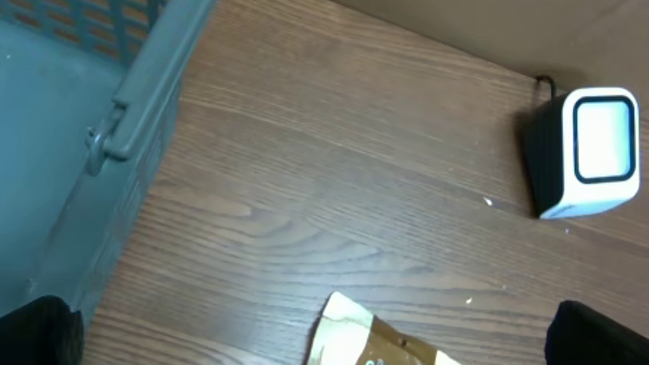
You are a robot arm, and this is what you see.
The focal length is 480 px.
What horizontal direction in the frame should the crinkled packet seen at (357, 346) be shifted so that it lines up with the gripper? Left.
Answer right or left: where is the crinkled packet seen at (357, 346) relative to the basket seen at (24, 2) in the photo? Right.
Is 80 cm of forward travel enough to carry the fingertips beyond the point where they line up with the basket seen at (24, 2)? Yes.
